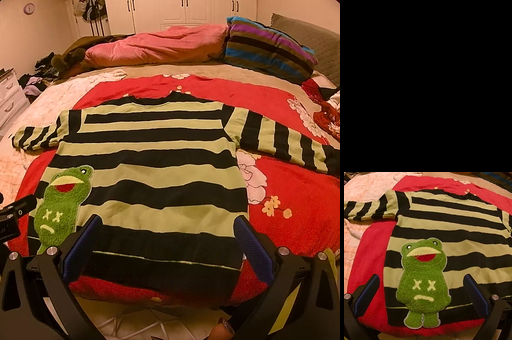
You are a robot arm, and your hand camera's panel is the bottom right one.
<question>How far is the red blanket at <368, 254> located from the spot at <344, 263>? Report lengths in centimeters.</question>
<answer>9.0</answer>
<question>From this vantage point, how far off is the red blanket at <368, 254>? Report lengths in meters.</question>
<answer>0.227</answer>
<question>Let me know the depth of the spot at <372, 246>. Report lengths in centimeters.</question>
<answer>23.9</answer>
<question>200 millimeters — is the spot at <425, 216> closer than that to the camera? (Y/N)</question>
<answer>N</answer>
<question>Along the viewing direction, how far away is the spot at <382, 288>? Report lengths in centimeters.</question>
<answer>19.7</answer>
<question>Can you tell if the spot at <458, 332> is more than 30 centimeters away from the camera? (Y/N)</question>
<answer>N</answer>
